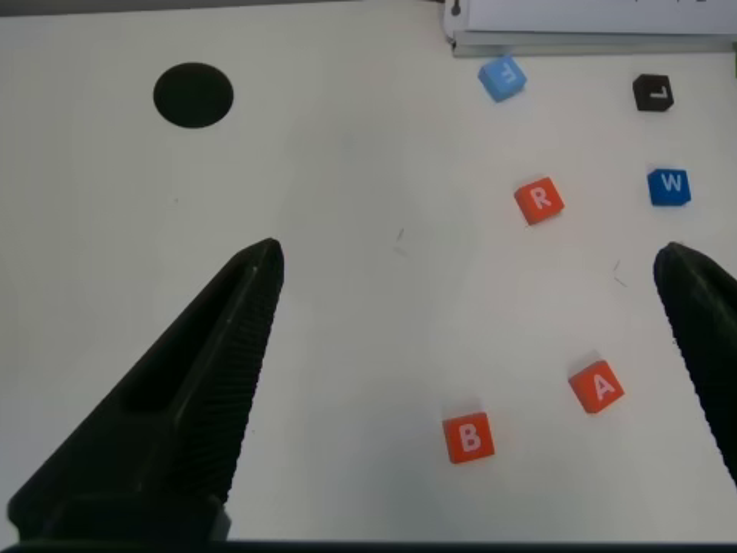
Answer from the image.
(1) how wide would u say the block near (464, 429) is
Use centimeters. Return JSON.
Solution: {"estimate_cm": 3.0}
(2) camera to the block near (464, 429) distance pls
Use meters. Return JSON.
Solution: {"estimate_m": 0.345}
